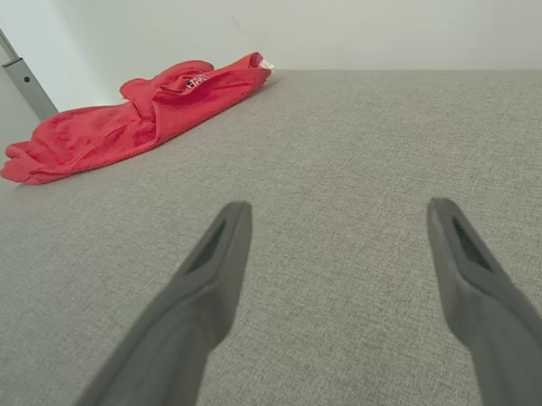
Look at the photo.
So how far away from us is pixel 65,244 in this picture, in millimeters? 356
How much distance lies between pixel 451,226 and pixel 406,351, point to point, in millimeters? 104
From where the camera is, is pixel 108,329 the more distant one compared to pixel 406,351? yes
